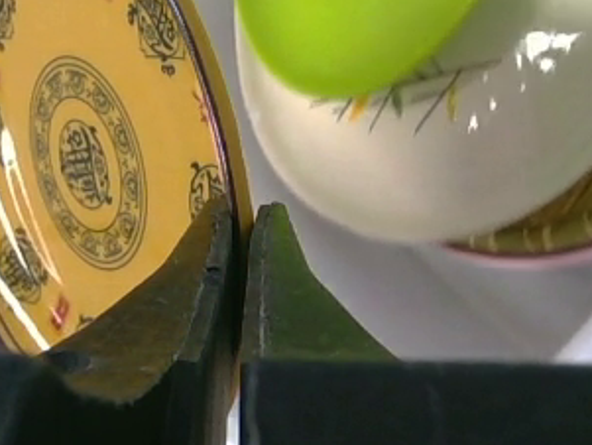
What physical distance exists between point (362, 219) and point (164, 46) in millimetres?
155

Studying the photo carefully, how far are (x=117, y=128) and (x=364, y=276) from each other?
0.174 metres

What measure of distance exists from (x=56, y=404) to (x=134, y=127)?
5.55 inches

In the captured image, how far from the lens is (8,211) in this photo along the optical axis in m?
0.230

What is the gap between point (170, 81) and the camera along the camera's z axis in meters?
0.160

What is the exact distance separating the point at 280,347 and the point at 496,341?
0.271 metres

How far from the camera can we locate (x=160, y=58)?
160 millimetres

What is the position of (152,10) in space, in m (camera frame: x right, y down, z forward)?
(-0.030, -0.044, 0.156)

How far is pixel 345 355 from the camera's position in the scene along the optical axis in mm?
80

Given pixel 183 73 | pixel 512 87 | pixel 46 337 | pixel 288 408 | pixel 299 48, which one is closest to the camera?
pixel 288 408

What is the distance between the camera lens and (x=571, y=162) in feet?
0.781

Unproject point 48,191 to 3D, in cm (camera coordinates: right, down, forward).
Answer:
(-6.9, -0.9, 21.3)

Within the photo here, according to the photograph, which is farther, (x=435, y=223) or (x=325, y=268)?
(x=325, y=268)

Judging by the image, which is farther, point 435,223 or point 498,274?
point 498,274

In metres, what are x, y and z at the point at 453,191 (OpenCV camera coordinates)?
(0.055, -0.011, 0.272)

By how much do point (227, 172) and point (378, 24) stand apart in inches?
6.44

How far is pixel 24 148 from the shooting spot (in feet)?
0.710

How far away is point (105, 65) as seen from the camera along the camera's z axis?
0.177 metres

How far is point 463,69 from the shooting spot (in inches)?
10.65

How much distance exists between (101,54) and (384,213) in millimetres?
145

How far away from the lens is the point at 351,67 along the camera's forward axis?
0.288 m

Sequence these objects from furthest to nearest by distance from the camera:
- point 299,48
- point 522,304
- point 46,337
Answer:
point 522,304 > point 299,48 > point 46,337
